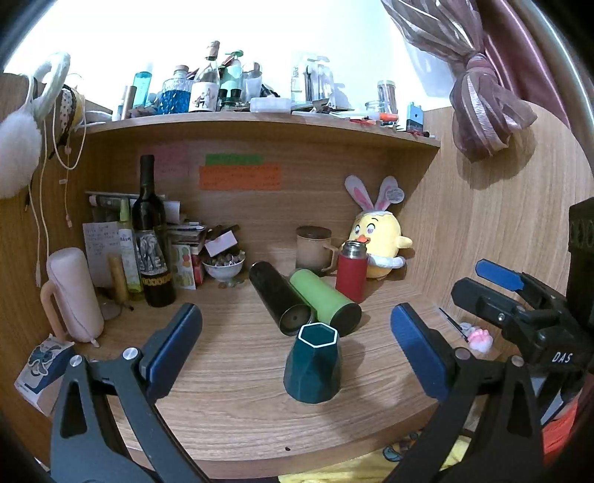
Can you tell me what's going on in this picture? A robot's black and blue grippers reach towards a rounded wooden shelf unit holding cups, bottles, a plush chick and other household items.
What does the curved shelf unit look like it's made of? It looks like wood, or a board with a wood-grain finish.
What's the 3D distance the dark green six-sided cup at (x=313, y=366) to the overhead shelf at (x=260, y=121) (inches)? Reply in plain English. About 14.1 inches.
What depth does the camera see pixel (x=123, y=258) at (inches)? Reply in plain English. About 14.9 inches from the camera.
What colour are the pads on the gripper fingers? The pads are dark blue.
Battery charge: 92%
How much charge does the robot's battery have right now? 92%
